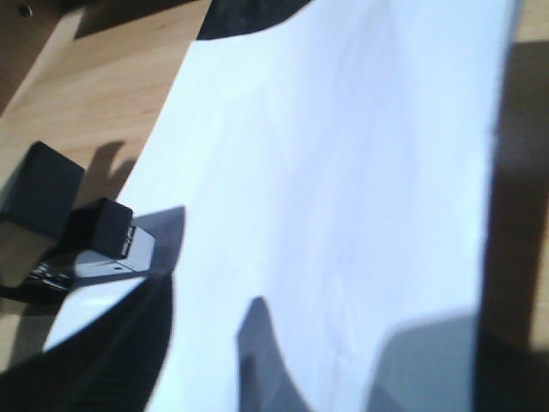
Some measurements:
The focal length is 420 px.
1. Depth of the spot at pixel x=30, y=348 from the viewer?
Around 9.2 inches
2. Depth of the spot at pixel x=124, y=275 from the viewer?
Around 7.9 inches
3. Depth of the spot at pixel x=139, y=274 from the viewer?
Around 7.8 inches
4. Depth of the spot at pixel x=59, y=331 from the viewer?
Around 8.4 inches
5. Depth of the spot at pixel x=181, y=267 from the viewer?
Around 7.5 inches
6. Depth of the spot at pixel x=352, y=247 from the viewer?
Around 5.8 inches
